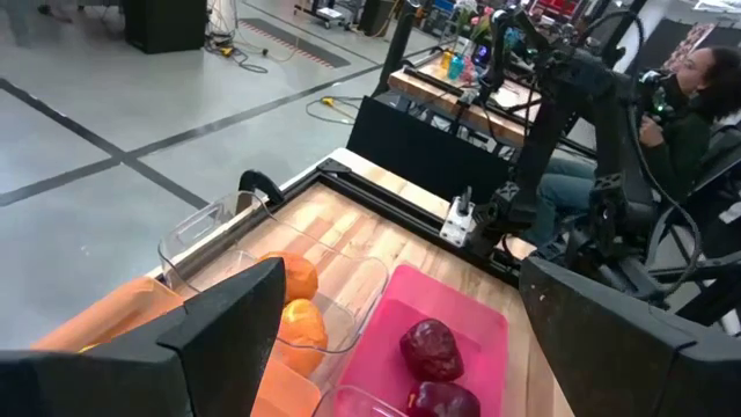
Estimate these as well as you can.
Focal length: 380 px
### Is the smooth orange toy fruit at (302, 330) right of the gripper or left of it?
left

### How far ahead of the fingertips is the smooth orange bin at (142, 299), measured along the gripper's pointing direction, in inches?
10.9 inches

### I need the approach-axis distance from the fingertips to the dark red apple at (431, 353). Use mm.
293 millimetres

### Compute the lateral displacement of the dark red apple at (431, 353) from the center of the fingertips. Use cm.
6.4 centimetres right

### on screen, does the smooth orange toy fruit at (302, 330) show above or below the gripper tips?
below

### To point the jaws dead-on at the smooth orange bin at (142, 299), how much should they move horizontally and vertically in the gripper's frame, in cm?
28.0 centimetres left, 18.9 centimetres down

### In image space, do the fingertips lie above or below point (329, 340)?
above

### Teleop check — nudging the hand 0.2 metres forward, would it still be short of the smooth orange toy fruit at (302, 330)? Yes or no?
yes

